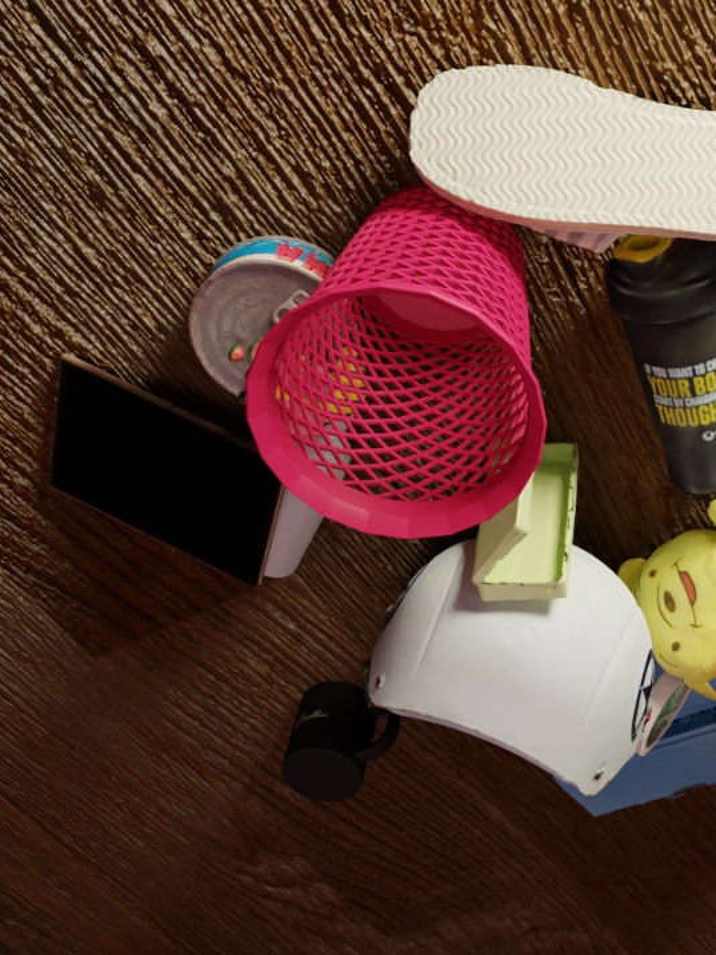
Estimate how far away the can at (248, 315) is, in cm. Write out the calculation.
Opposite edges: (303, 240), (208, 375)
Physical size ≈ 12.8 cm
Size in the image = √((303 − 208)² + (375 − 240)²) = 165 px
Focal length ≈ 1220 px
Distance from the camera = focal length × physical size / size in the image = 1220 × 12.8 / 165 = 94.6 cm
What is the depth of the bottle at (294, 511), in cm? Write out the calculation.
Opposite edges: (345, 420), (263, 577)
Physical size ≈ 14.8 cm
Size in the image = √((345 − 263)² + (577 − 420)²) = 177 px
Distance from the camera = focal length × physical size / size in the image = 1220 × 14.8 / 177 = 102.0 cm
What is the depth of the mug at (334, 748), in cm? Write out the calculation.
Opposite edges: (366, 691), (291, 788)
Physical size ≈ 11.9 cm
Size in the image = √((366 − 291)² + (788 − 691)²) = 123 px
Distance from the camera = focal length × physical size / size in the image = 1220 × 11.9 / 123 = 118.0 cm
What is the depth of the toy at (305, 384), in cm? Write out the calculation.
Opposite edges: (255, 388), (368, 388)
Physical size ≈ 8.5 cm
Size in the image = 368 − 255 = 113 px
Distance from the camera = focal length × physical size / size in the image = 1220 × 8.5 / 113 = 91.8 cm
